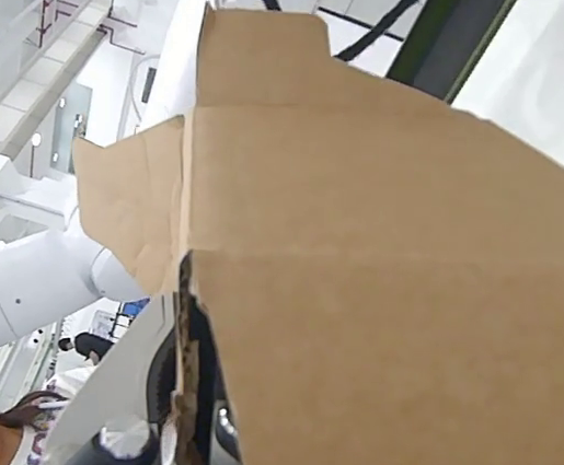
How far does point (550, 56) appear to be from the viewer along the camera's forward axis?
1.317ft

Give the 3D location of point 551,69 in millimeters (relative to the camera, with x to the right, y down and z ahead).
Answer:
(189, -116, 396)

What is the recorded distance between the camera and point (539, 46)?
41.6cm

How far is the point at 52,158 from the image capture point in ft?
18.893

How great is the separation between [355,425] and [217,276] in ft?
0.088

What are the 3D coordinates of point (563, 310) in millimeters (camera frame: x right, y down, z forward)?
(38, 10, 73)

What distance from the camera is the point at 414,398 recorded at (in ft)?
0.204

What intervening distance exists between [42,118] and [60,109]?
23.4 centimetres

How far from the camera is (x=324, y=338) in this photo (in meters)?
0.066

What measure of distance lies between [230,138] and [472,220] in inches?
1.96

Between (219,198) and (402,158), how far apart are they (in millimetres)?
42

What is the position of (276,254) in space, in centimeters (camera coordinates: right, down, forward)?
(-0.1, 0.3, 7.6)

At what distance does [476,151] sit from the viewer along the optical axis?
0.387 feet

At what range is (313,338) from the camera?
66 millimetres

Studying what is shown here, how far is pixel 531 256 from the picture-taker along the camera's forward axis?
0.081 m

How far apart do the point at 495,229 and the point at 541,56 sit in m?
0.380

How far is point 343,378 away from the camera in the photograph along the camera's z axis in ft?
0.206

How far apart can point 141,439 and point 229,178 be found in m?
0.047
